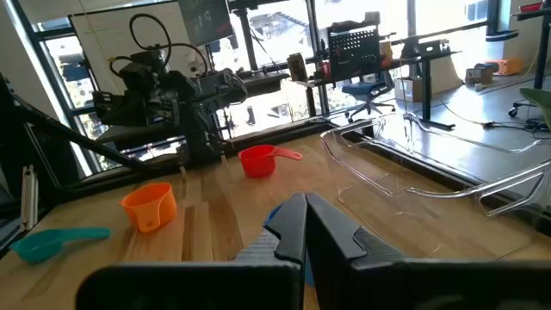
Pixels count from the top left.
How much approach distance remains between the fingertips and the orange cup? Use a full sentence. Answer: Measured along the approach axis, the fingertips are short of the orange cup by 304 millimetres.
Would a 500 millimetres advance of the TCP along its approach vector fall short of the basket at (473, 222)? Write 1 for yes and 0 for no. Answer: 0
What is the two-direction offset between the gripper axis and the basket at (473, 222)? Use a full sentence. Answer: To center the basket at (473, 222) on the tool axis, the gripper moves 234 millimetres to the right and 146 millimetres down.
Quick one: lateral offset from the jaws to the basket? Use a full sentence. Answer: Compared with the fingertips, the basket sits off to the side by 234 millimetres to the right.
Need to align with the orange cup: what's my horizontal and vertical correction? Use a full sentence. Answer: To aim the arm at the orange cup, jog it 228 millimetres to the left and 179 millimetres down.
